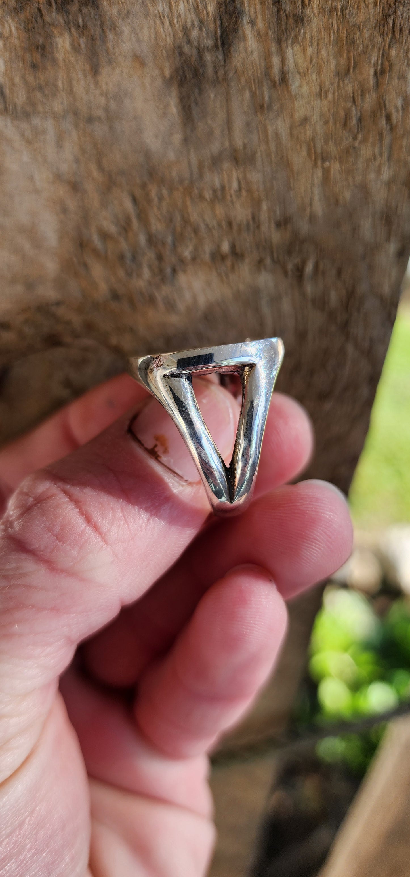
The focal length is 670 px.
Q: distance camera the sterling silver ring @ (192, 422)
A: 99 mm
B: 49 mm
C: 24 mm
A: A
Q: Okay, pixel (113, 711) versus pixel (342, 219): which one's closer to the camera?
A: pixel (113, 711)
B: pixel (342, 219)
A: B
Q: Distance from camera: which is greater, pixel (32, 95) or pixel (312, 304)?
A: pixel (312, 304)
B: pixel (32, 95)
A: A
Q: What's the spatial distance between pixel (312, 304) and the sterling silver ring @ (192, 422)?
A: 265 mm
B: 36 mm
C: 136 mm
D: 70 mm
A: B
Q: What is the true 3D distance from pixel (342, 219) to pixel (32, 95)?
A: 84 mm
B: 30 mm
C: 50 mm
D: 142 mm
A: C
